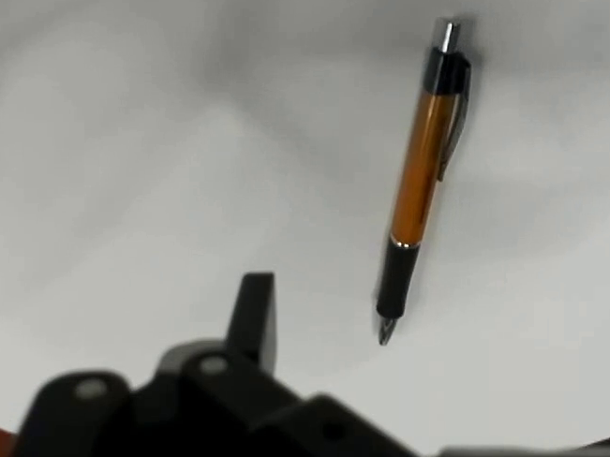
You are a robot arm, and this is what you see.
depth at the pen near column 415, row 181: 26 centimeters
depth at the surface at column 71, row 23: 24 centimeters
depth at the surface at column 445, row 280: 29 centimeters
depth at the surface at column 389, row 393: 32 centimeters
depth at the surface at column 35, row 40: 24 centimeters
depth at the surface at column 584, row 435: 34 centimeters
